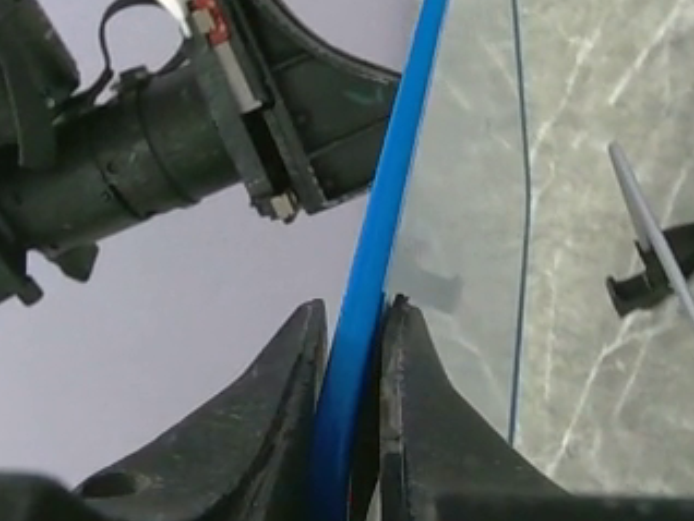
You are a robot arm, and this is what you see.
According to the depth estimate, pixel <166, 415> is 82.6 cm from the camera.
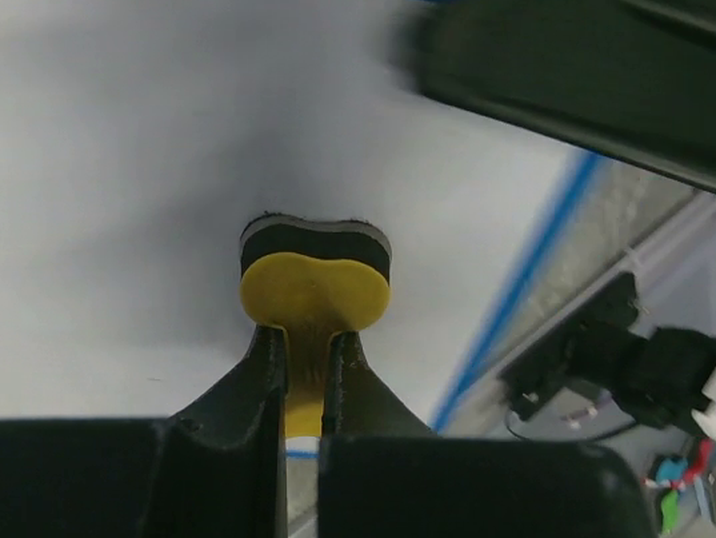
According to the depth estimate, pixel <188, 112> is 10.7 cm from the camera.
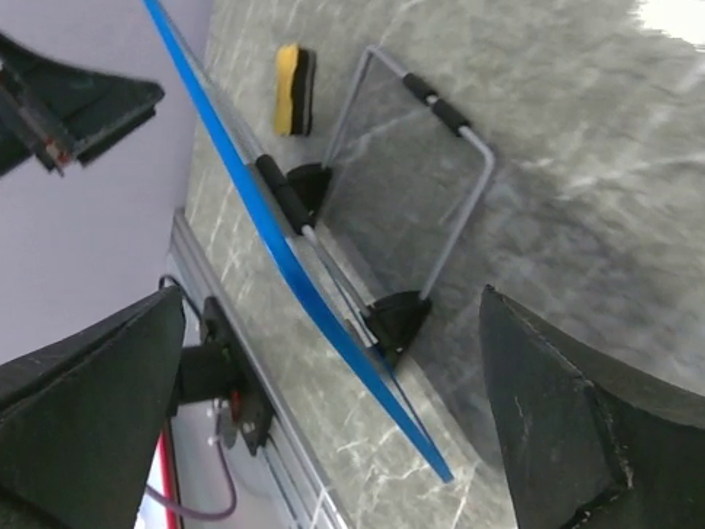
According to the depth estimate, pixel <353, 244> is 42.3 cm from the camera.
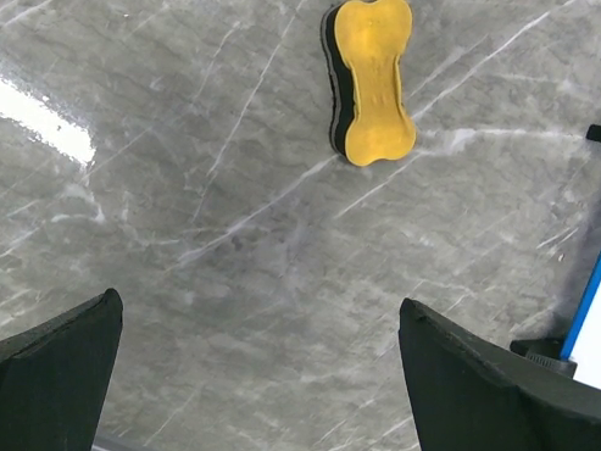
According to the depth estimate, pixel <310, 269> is 27.3 cm from the camera.
